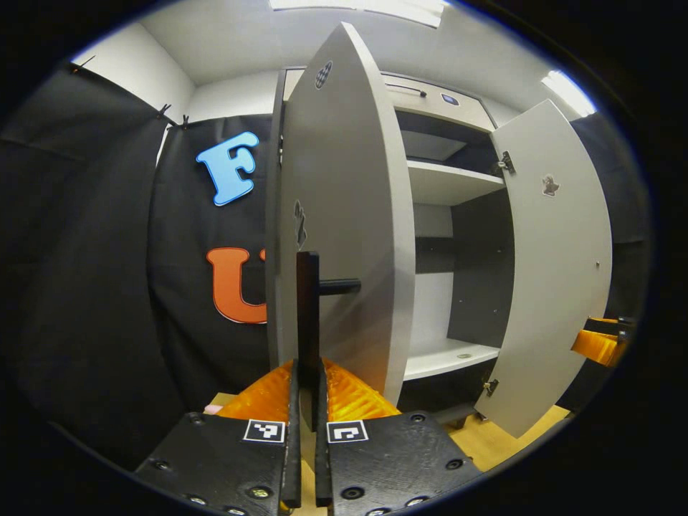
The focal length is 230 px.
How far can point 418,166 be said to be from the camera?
1.151 feet

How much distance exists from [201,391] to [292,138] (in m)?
0.936

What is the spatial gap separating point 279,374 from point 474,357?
18.88 inches

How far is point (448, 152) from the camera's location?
1.780ft

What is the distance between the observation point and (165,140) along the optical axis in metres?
0.591

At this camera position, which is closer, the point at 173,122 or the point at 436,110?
the point at 436,110

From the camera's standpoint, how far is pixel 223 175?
26.64 inches

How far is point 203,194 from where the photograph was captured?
0.652 metres

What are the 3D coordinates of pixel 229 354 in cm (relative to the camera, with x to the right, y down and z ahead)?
(-37.7, 37.4, 64.2)

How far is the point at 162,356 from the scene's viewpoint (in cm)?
52.0

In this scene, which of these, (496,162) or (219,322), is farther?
(219,322)

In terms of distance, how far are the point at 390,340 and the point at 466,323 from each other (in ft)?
1.938

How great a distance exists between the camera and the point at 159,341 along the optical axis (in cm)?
54.4

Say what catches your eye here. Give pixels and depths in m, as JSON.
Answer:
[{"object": "black bar handle", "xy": [307, 315], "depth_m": 0.109}]

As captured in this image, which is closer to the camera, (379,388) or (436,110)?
(379,388)

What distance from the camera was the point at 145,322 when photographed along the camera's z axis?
1.594 feet

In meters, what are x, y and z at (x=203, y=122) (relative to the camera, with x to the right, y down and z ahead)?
(-0.552, -0.646, 0.654)

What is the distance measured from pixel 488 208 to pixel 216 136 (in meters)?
0.947
